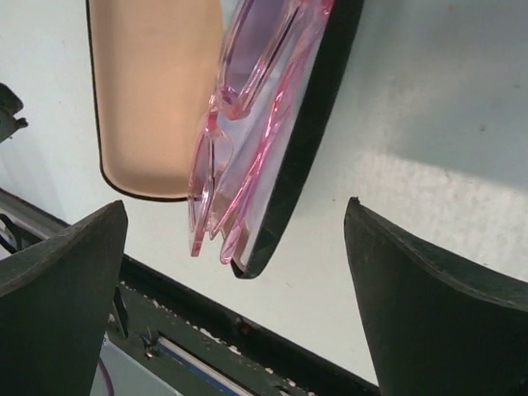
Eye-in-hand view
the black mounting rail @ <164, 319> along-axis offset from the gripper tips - 1.6 in
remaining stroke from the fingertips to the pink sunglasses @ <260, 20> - 1.4 in
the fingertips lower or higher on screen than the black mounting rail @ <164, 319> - Higher
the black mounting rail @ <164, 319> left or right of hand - Left
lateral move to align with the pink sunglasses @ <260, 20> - 0.3 in to the right
